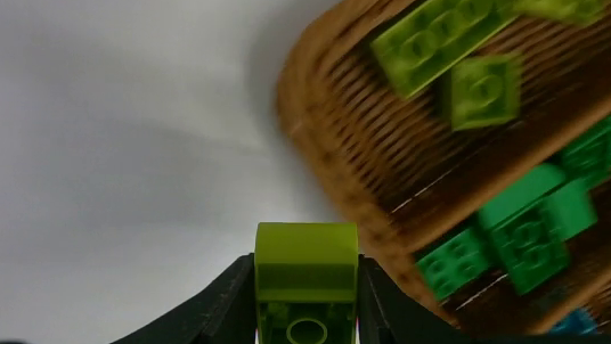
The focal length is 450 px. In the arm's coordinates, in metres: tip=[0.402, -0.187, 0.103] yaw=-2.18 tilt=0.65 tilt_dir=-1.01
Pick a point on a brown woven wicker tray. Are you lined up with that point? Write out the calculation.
Brown woven wicker tray: at (406, 177)
Where the gripper would land if lowered straight down: (307, 266)
Offset right in the image: about 0.078 m
Offset up in the image: about 0.008 m
Image right, in the arm's axes = (cos(yaw), sin(yaw)) = (cos(-2.18), sin(-2.18)) = (-0.572, -0.820)
Image up, in the arm's axes = (-sin(yaw), cos(yaw)) = (0.820, -0.572)
Move = offset right * image right + offset up * image up = 0.078 * (-0.572, -0.820) + 0.008 * (0.820, -0.572) = (-0.038, -0.069) m
Goal = tip + move = (0.402, -0.187) + (-0.038, -0.069) = (0.364, -0.256) m
Distance to move = sqrt((-0.038)^2 + (-0.069)^2) = 0.079 m
Lined up (within 0.02 m)? 0.079 >= 0.02, so no
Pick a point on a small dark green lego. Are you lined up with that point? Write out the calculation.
Small dark green lego: at (458, 261)
Where the gripper would land if lowered straight down: (307, 266)
Offset right in the image: about 0.108 m
Offset up in the image: about -0.040 m
Image right, in the arm's axes = (cos(yaw), sin(yaw)) = (cos(-2.18), sin(-2.18)) = (-0.572, -0.820)
Image up, in the arm's axes = (-sin(yaw), cos(yaw)) = (0.820, -0.572)
Move = offset right * image right + offset up * image up = 0.108 * (-0.572, -0.820) + (-0.040) * (0.820, -0.572) = (-0.095, -0.066) m
Goal = tip + move = (0.402, -0.187) + (-0.095, -0.066) = (0.307, -0.253) m
Distance to move = sqrt((-0.095)^2 + (-0.066)^2) = 0.116 m
Lined up (within 0.02 m)? 0.116 >= 0.02, so no
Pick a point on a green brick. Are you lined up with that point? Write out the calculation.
Green brick: at (464, 14)
Where the gripper would land if lowered straight down: (307, 266)
Offset right in the image: about 0.091 m
Offset up in the image: about 0.089 m
Image right, in the arm's axes = (cos(yaw), sin(yaw)) = (cos(-2.18), sin(-2.18)) = (-0.572, -0.820)
Image up, in the arm's axes = (-sin(yaw), cos(yaw)) = (0.820, -0.572)
Move = offset right * image right + offset up * image up = 0.091 * (-0.572, -0.820) + 0.089 * (0.820, -0.572) = (0.021, -0.126) m
Goal = tip + move = (0.402, -0.187) + (0.021, -0.126) = (0.423, -0.313) m
Distance to move = sqrt(0.021^2 + (-0.126)^2) = 0.128 m
Lined up (within 0.02 m)? 0.128 >= 0.02, so no
